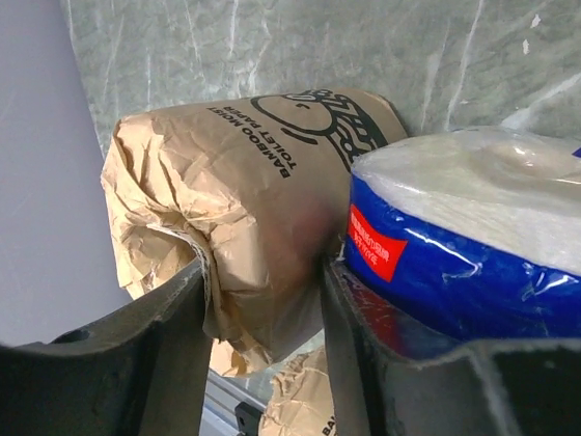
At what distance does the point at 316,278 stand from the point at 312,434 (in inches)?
3.88

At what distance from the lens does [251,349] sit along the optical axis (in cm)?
12.8

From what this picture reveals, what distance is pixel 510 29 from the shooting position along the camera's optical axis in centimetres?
15.4

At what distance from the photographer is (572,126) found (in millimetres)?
153

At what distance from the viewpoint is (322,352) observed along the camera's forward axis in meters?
0.23

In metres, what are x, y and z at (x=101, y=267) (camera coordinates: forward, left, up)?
(0.467, 0.219, -0.057)

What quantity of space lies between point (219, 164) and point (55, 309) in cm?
42.0

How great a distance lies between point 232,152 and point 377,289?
2.24 inches

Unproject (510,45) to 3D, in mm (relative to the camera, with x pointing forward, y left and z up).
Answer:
(156, -86, 67)

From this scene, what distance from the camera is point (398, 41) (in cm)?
18.4

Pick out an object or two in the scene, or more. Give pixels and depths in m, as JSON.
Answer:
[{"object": "tan-wrapped roll", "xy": [226, 179], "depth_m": 0.112}, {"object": "blue-wrapped roll", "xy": [475, 241], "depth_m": 0.090}]

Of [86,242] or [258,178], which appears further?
[86,242]

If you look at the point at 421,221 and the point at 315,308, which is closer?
the point at 421,221

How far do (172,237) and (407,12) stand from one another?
0.455 ft

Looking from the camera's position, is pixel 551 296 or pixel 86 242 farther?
pixel 86 242

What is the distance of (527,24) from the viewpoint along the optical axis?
0.15m

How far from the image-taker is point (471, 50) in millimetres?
166

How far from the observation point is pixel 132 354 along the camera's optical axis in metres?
0.07
